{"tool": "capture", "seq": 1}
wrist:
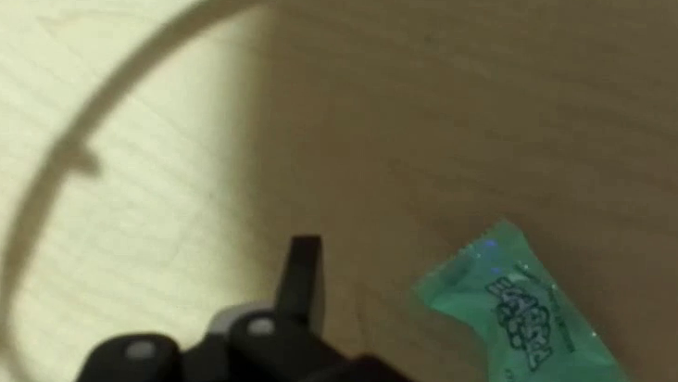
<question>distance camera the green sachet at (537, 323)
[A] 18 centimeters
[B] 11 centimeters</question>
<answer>A</answer>
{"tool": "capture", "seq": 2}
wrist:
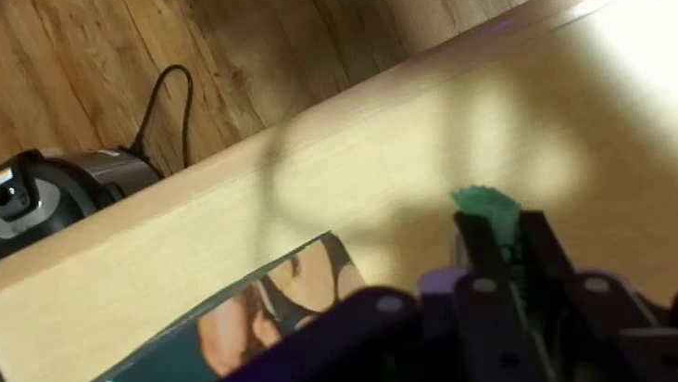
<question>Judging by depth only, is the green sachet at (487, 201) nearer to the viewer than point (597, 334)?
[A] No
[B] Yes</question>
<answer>A</answer>
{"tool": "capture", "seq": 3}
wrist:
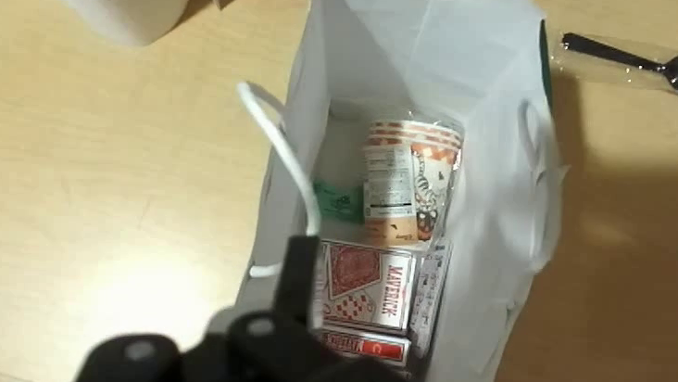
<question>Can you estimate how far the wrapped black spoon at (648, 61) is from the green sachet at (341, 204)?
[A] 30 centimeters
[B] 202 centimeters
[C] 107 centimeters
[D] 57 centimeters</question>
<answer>A</answer>
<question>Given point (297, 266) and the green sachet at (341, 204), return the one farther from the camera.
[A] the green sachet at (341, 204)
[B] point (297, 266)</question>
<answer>A</answer>
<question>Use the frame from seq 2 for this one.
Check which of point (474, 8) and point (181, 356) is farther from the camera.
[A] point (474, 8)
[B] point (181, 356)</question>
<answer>A</answer>
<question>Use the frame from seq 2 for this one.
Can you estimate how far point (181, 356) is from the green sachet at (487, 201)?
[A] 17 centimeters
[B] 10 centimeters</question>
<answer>A</answer>
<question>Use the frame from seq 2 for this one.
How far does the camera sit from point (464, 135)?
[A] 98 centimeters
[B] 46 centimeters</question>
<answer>B</answer>
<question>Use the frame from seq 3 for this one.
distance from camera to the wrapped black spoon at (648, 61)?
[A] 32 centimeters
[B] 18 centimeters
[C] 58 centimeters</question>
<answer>C</answer>
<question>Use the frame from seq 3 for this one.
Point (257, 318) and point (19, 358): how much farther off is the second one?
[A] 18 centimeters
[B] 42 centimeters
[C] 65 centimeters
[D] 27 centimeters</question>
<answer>B</answer>
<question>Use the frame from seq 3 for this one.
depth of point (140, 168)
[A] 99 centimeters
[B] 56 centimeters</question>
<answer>B</answer>
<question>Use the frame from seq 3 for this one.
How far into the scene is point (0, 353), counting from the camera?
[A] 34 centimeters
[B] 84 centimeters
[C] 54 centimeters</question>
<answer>C</answer>
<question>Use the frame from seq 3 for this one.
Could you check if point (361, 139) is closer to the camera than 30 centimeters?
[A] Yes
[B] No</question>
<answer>B</answer>
